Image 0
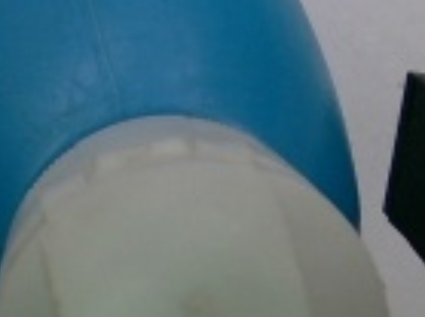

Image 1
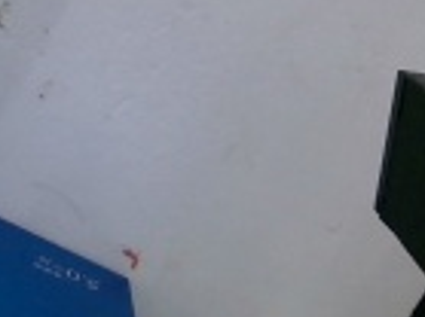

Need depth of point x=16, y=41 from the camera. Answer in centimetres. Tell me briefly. Looks like 29.8 centimetres.
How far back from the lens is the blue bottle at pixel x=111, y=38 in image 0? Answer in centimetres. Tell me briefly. 5.4 centimetres, roughly.
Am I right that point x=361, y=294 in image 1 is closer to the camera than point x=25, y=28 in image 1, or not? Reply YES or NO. NO.
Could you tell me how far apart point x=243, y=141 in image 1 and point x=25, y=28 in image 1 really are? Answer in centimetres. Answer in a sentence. It's about 11.8 centimetres.
